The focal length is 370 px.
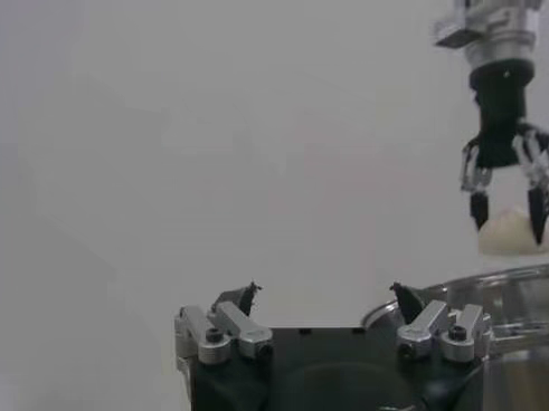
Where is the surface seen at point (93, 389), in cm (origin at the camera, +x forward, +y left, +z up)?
(68.7, 32.5, -33.1)

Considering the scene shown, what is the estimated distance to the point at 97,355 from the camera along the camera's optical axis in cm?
69.0

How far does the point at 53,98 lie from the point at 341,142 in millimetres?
541

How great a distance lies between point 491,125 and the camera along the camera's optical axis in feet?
1.300

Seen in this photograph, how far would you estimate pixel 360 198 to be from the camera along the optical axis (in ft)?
2.260

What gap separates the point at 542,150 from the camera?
35.9 centimetres

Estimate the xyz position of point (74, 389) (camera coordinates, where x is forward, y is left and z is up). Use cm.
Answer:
(68.9, 35.8, -33.1)

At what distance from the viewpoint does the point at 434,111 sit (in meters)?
0.697

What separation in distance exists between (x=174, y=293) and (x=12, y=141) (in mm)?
404

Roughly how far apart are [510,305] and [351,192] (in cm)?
32.6

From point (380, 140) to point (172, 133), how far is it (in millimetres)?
394

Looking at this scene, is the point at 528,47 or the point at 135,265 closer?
the point at 528,47

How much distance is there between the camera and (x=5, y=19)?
2.338ft

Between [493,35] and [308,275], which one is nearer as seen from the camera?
[493,35]

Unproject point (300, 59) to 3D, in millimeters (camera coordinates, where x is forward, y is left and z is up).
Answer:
(709, -51, 282)

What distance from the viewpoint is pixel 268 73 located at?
2.325 feet

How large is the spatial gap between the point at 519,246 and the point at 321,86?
464 millimetres

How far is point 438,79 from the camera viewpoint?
702mm

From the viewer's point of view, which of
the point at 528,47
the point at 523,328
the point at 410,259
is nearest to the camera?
the point at 528,47

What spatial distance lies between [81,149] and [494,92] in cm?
67.9

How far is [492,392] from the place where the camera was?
25.2 centimetres

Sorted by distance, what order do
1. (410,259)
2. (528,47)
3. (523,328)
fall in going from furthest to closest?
(410,259) → (523,328) → (528,47)

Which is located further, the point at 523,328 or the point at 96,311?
the point at 96,311
